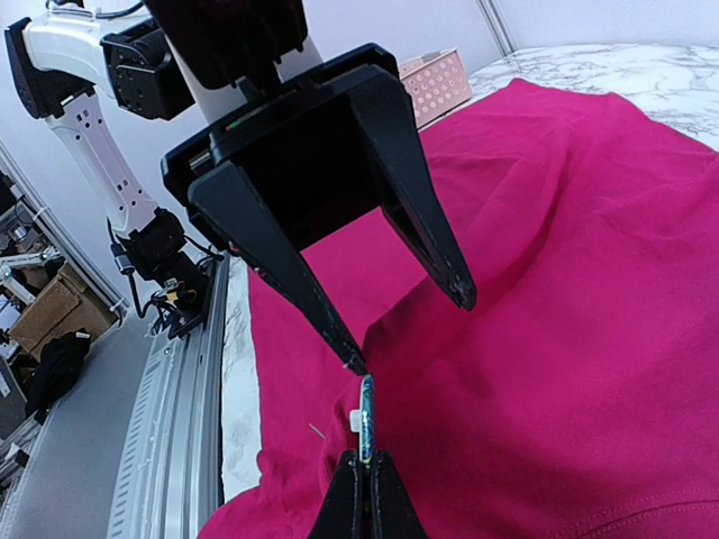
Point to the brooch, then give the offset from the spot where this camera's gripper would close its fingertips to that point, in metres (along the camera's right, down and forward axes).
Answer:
(365, 418), offset (0.000, -0.015, -0.001)

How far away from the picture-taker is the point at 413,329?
194 mm

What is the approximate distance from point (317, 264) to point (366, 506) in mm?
316

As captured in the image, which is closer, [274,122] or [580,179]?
[274,122]

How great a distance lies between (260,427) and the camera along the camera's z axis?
23.5 cm

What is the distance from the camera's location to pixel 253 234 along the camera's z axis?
0.11 m

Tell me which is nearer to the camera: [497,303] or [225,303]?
[497,303]

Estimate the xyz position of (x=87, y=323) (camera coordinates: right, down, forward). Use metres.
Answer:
(-0.608, 0.125, 0.695)

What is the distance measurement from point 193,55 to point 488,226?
0.20m

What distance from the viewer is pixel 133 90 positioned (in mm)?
197

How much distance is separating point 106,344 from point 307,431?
2.173 ft

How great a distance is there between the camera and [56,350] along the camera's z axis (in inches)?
23.48

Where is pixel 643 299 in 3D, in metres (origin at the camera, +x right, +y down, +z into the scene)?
(0.138, 0.015, 0.153)

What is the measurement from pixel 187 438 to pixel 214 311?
0.669ft

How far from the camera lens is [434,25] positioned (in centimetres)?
67.7

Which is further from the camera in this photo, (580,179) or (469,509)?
(580,179)

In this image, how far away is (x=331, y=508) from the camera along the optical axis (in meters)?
0.07

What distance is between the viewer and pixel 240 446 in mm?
230
